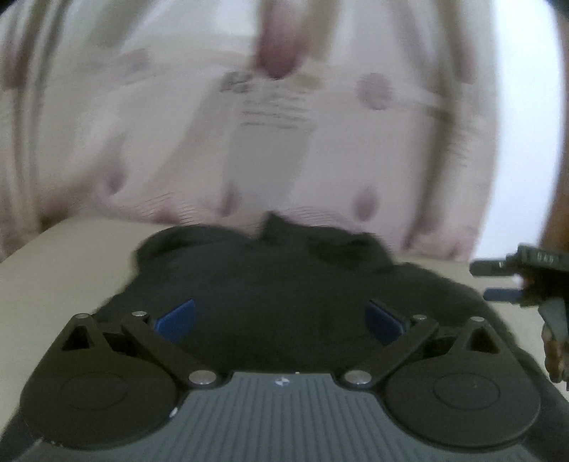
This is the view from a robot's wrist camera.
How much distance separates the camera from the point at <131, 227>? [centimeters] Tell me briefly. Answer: 44.8 cm from the camera.
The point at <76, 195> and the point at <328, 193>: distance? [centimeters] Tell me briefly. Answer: Just about 53.1 cm.
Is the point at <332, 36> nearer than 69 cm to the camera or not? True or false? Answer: True.
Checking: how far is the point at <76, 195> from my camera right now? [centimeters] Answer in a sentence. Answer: It's about 43.0 cm away.
